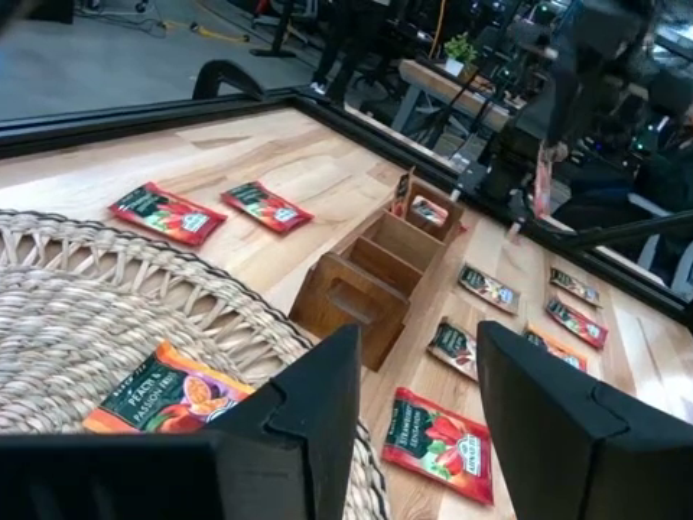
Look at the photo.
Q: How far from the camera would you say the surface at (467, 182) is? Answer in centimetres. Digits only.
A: 73.4
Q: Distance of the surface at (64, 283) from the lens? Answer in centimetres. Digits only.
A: 29.2
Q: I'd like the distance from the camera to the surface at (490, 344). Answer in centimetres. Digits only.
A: 9.4
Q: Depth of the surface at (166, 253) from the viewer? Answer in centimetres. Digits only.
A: 35.2
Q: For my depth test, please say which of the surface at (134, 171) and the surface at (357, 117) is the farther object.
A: surface at (357, 117)
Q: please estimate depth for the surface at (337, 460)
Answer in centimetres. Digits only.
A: 7.6
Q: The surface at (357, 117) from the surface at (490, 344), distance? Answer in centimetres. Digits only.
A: 78.4
